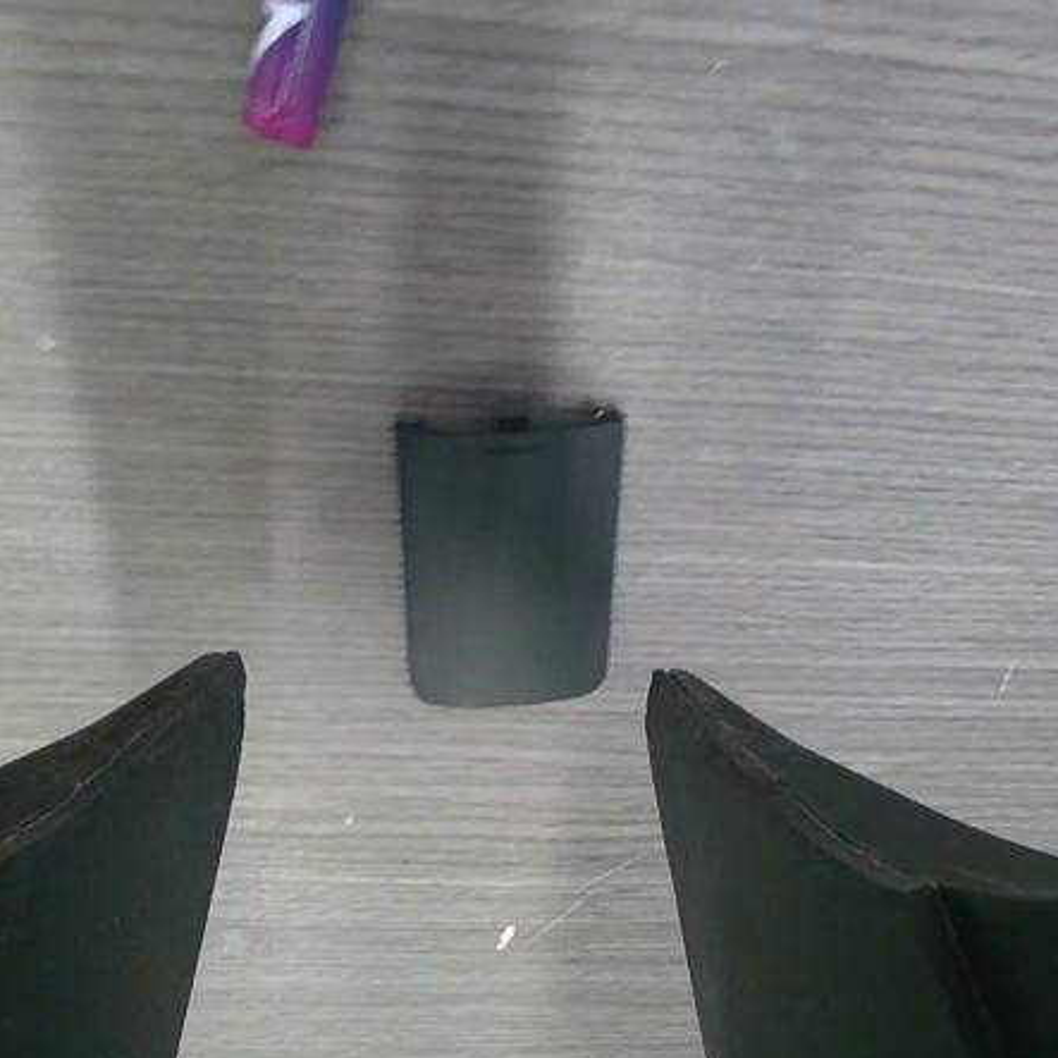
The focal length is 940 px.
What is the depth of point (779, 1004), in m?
0.09
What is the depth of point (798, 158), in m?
0.14
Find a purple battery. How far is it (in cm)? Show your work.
Location: (292, 56)
Opposite edges: (252, 58), (331, 77)
Size in the image = sqrt((331 - 252)^2 + (77 - 58)^2) = 81 px
True size: about 1.0 cm
Distance from the camera = focal length * true size / size in the image = 940 * 1.0 / 81 = 11.6 cm
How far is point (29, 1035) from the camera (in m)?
0.08
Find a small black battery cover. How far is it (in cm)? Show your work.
Location: (507, 555)
Opposite edges: (402, 552), (614, 552)
Size in the image = 614 - 402 = 212 px
True size: about 3.8 cm
Distance from the camera = focal length * true size / size in the image = 940 * 3.8 / 212 = 16.8 cm
